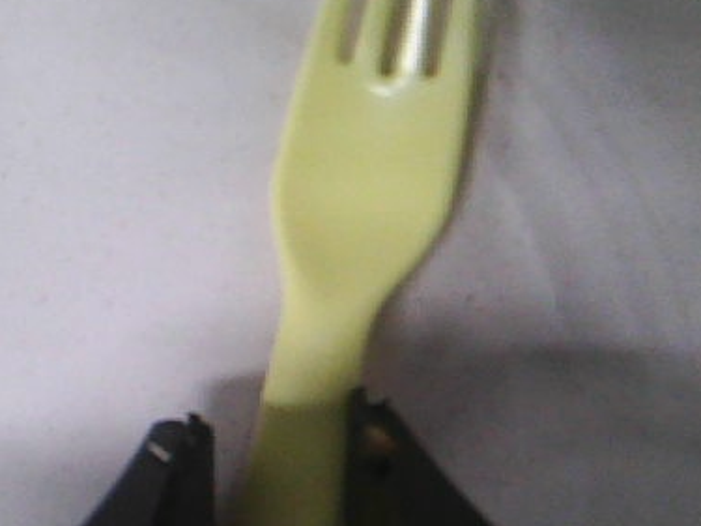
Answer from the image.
What depth does the camera see the spot at pixel (546,298) at?
(1) 128 mm
(2) 65 mm
(3) 33 mm
Answer: 1
What's the as-the-crow-flies distance from the spot at pixel (83,414) to the spot at pixel (546,298)?
(1) 70 mm
(2) 43 mm
Answer: 1
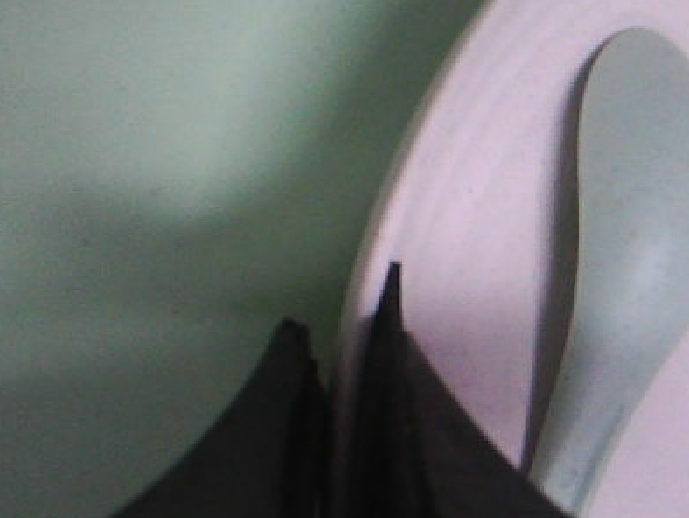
What depth does the camera see the spot at pixel (200,121) at?
(1) 53 mm
(2) 86 mm
(3) 140 mm
Answer: 3
What's the as-the-crow-flies distance from the spot at pixel (58,44) to the spot at pixel (406,457)?
(1) 82 mm
(2) 175 mm
(3) 373 mm
Answer: 1
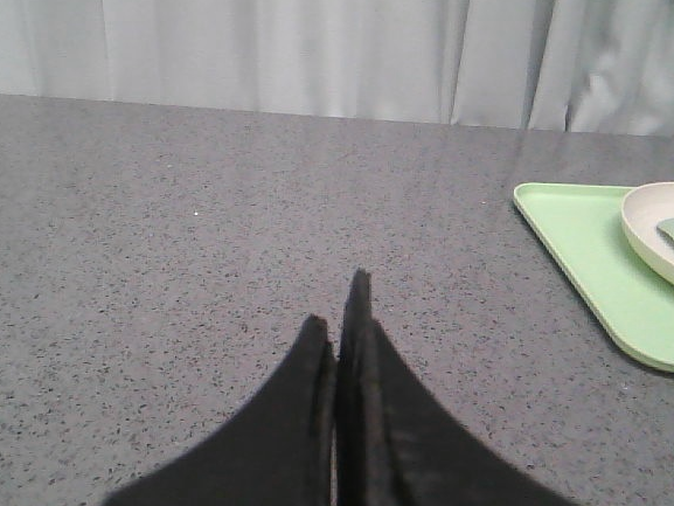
What depth does the camera see the spot at pixel (284,365) at?
(1) 40 mm
(2) 101 mm
(3) 63 mm
(4) 25 mm
Answer: 2
What's the as-the-crow-flies distance from the spot at pixel (284,365) to the spot at pixel (242,339)?
(1) 152 mm
(2) 541 mm
(3) 287 mm
(4) 80 mm
Answer: 3
